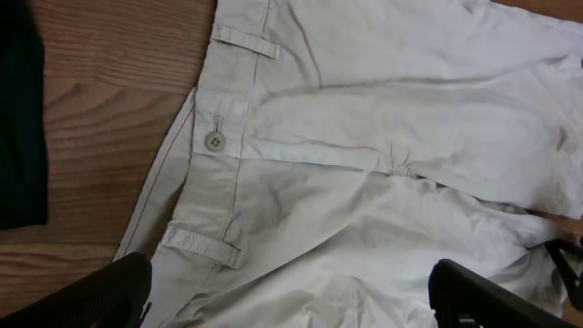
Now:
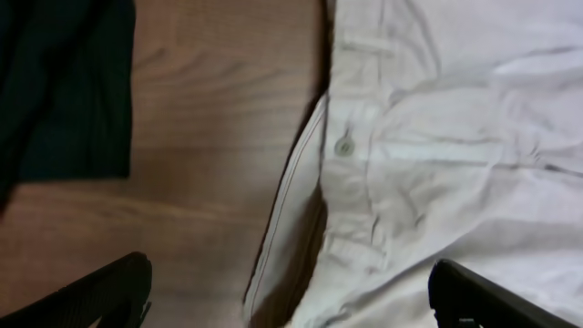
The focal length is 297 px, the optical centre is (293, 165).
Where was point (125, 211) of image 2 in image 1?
[45, 260]
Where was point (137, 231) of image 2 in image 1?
[60, 279]
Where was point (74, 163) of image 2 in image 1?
out of view
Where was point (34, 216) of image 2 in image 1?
out of view
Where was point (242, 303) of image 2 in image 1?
out of view
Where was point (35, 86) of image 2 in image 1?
out of view
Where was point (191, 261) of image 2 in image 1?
hidden
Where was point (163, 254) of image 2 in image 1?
hidden
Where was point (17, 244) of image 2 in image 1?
out of view
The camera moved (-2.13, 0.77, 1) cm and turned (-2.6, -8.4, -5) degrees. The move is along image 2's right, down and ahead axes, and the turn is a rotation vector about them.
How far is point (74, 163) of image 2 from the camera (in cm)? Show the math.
In image 1: out of view, so can't triangulate
Depth by eye ≈ 21.1 cm
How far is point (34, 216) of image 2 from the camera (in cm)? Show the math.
In image 1: out of view, so can't triangulate
Depth by eye ≈ 22.2 cm
